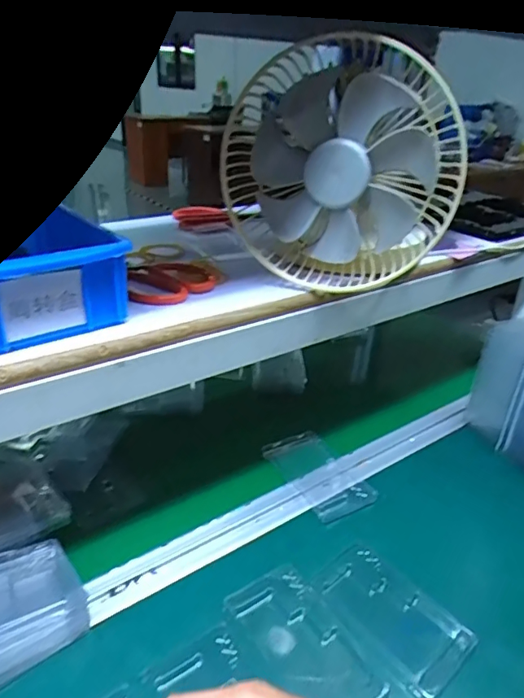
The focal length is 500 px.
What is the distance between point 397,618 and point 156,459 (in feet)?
1.22

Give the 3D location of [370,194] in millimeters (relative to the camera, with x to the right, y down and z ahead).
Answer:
(91, -129, 418)

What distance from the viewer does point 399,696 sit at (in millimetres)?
372

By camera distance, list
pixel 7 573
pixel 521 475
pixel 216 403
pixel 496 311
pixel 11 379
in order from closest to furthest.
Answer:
1. pixel 11 379
2. pixel 7 573
3. pixel 521 475
4. pixel 216 403
5. pixel 496 311

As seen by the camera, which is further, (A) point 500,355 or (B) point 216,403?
(B) point 216,403

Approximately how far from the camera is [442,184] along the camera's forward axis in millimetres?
423

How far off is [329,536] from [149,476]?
0.28 m

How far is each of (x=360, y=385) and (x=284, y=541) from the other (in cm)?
59.4

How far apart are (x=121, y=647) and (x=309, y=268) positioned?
14.47 inches

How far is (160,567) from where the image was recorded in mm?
464

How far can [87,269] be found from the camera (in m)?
0.34

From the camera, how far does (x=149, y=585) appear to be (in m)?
0.45

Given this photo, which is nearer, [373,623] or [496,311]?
[373,623]

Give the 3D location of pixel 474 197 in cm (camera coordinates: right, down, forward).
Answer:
(32.5, -23.2, 76.3)

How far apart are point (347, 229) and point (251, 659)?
0.36 meters

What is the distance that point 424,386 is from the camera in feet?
3.28

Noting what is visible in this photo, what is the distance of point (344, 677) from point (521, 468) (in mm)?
333

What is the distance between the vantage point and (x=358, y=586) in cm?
45.0

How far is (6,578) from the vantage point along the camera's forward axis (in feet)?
1.32

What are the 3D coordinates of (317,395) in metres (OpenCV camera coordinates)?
(0.121, 0.101, 1.080)

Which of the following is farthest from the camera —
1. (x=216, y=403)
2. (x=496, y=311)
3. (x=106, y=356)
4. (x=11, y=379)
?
(x=496, y=311)

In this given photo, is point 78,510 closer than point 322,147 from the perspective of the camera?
No

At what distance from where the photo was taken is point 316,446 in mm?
605
